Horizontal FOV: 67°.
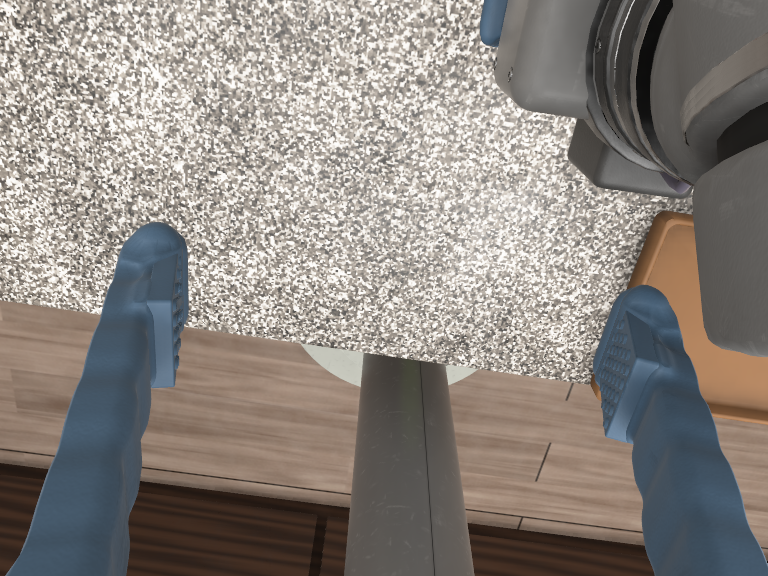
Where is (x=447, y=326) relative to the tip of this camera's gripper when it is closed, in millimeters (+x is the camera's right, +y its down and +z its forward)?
(53, 31, 348)

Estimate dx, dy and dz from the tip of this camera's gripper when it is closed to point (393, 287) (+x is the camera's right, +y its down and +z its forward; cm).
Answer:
(0.4, -0.4, 33.1)

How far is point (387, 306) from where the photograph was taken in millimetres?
517

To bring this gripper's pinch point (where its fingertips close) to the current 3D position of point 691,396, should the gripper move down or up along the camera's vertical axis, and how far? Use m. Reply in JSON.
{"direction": "down", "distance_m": 0.021}

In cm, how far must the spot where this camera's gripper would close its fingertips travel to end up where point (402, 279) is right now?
32.8

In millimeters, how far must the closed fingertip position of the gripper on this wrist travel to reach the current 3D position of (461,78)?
303

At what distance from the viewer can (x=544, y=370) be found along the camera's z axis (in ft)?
1.787

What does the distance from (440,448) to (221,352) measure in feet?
2.658

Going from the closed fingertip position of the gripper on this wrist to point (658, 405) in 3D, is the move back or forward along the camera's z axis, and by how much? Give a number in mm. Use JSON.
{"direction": "back", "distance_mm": 47}

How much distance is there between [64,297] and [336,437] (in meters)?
1.105

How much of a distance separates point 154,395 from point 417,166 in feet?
4.119

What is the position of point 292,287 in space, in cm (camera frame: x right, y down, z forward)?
(-8.1, 0.0, 51.0)

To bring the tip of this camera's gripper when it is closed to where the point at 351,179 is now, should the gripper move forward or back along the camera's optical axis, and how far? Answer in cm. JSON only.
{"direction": "forward", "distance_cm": 28.8}

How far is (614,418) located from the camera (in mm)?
147

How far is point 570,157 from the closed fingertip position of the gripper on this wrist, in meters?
0.085

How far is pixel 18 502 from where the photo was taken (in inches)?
57.89

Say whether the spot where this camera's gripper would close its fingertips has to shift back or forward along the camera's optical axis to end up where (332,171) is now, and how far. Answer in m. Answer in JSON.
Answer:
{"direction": "forward", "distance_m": 0.286}

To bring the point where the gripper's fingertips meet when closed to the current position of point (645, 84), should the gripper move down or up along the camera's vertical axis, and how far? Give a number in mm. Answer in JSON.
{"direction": "up", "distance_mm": 50}

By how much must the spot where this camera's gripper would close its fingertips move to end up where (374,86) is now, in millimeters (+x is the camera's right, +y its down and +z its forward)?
(-12, -154, 256)

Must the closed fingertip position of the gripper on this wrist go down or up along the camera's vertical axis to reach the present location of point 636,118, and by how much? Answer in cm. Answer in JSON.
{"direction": "up", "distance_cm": 4.3}
